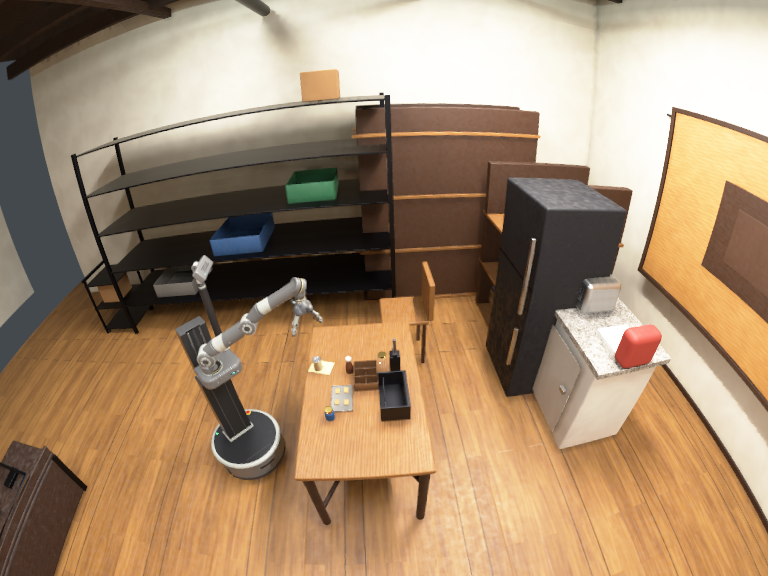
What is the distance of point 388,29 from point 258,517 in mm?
5066

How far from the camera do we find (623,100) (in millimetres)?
3431

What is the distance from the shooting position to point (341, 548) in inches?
81.68

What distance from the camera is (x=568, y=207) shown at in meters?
2.223

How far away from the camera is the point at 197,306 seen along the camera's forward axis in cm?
467.3

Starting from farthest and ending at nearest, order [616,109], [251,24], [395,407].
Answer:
1. [616,109]
2. [251,24]
3. [395,407]

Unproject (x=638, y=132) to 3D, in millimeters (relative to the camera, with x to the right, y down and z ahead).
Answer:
(3016, -1843, 3311)

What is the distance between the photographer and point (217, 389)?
7.667ft

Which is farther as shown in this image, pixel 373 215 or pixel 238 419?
pixel 373 215

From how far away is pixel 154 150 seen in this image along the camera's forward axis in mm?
4074

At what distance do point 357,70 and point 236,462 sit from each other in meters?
4.264

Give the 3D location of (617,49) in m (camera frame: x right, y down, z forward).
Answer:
(2.942, -3.005, 3.232)

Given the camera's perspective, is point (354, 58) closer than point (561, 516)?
No

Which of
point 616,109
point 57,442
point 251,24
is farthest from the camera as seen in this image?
point 616,109

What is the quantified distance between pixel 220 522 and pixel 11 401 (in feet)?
12.493

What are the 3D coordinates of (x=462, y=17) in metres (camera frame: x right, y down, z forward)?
(0.951, -3.278, 3.502)

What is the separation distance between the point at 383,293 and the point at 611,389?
2921 mm

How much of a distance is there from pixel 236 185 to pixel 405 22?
9.879ft

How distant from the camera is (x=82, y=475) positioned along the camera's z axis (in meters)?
2.296

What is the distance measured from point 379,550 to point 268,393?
73.44 inches

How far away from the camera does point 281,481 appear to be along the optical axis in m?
2.540

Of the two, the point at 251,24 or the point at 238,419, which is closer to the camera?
the point at 238,419

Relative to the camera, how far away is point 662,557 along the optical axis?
1604 mm
